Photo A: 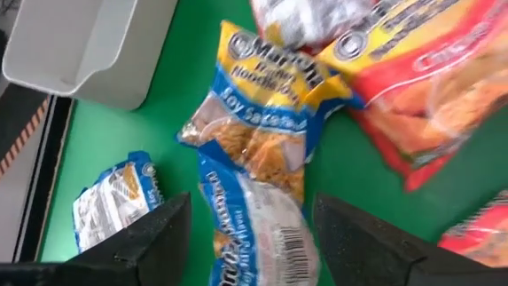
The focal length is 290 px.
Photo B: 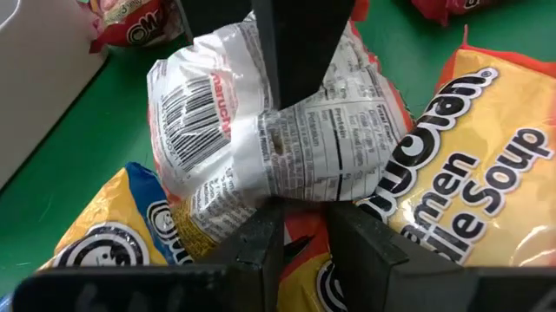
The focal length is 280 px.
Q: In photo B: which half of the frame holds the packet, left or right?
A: right
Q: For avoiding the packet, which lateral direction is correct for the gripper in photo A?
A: left
